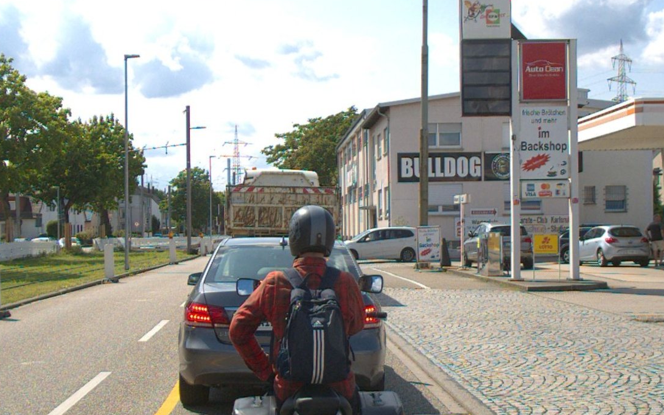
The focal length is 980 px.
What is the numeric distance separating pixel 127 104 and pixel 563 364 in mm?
33058

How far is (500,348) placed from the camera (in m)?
12.6

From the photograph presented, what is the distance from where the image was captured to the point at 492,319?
16389 millimetres

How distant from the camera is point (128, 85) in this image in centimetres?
4155

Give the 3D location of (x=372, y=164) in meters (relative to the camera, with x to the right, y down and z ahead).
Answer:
(2.43, -2.48, 59.66)

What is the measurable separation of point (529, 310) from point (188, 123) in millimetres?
54402

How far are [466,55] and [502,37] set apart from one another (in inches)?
39.4

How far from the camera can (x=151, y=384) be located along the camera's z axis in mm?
9968

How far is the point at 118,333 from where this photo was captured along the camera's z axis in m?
14.9

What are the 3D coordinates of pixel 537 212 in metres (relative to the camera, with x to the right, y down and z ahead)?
(10.46, 0.24, 50.36)

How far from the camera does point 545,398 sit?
8.98 m

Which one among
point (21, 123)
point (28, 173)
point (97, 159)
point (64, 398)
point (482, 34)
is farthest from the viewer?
point (97, 159)

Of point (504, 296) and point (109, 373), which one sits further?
point (504, 296)

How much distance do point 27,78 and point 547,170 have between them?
43619 millimetres

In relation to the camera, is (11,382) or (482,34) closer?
(11,382)

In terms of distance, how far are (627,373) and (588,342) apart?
2686 mm

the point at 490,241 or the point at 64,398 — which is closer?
the point at 64,398

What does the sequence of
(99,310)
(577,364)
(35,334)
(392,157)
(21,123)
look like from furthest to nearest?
(21,123) → (392,157) → (99,310) → (35,334) → (577,364)

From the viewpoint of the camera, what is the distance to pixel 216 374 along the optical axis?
786cm

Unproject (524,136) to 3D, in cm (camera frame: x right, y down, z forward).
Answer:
(504, -176, 2593)

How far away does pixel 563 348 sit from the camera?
12199 millimetres

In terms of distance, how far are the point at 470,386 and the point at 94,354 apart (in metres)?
5.09

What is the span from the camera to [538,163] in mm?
25930
